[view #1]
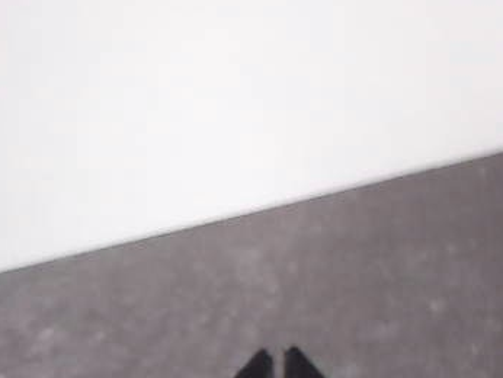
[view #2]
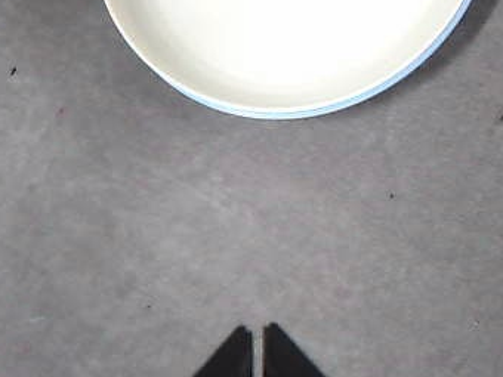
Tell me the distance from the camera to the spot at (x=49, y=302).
363mm.
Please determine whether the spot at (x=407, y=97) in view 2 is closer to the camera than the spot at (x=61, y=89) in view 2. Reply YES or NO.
YES.
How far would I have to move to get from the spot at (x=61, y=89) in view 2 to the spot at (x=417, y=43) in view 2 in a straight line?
204mm.
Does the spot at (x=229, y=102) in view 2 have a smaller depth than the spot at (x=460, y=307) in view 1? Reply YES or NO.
YES.
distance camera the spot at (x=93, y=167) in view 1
821mm.
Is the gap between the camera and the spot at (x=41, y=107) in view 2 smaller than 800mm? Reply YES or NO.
YES.
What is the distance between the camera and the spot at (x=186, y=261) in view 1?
748mm.
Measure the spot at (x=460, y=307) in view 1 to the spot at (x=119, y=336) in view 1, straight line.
327mm.
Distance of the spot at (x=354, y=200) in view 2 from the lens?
334mm.
